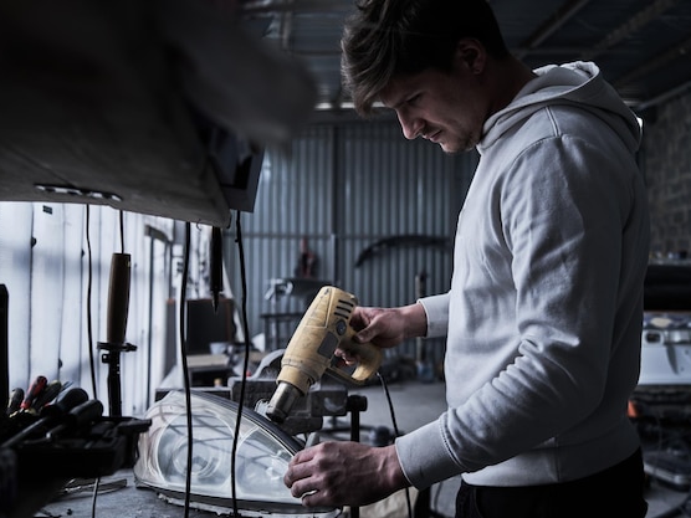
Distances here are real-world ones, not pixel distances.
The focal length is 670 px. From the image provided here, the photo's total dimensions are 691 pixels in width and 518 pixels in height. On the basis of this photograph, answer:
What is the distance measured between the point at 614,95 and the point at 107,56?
0.93 m

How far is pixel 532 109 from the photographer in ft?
3.51

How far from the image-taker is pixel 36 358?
2236 millimetres

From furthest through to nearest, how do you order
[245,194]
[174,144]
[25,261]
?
[25,261]
[245,194]
[174,144]

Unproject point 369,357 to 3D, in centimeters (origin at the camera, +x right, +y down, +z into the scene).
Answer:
(6, 25, 170)

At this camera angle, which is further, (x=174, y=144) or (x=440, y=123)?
(x=440, y=123)

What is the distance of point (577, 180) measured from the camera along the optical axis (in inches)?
36.7

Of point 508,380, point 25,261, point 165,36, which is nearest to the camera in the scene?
point 165,36

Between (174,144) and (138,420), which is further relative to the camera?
(138,420)

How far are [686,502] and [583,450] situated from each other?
9.55ft

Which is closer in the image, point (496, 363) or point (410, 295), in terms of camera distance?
point (496, 363)

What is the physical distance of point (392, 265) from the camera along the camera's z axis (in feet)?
32.9

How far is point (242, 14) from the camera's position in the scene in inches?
19.2

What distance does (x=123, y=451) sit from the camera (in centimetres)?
71

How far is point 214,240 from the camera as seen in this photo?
3.89 ft

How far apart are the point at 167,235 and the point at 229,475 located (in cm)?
428

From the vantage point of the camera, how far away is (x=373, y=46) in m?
1.06

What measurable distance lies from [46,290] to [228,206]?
184 cm

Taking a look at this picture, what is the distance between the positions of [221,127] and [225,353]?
4.64m

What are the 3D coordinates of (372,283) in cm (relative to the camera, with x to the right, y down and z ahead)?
(40, 37, 1001)

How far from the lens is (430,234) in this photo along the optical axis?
33.3 feet

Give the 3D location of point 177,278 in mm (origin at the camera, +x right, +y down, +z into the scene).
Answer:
(-1630, 193, 6557)

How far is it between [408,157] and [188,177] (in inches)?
385
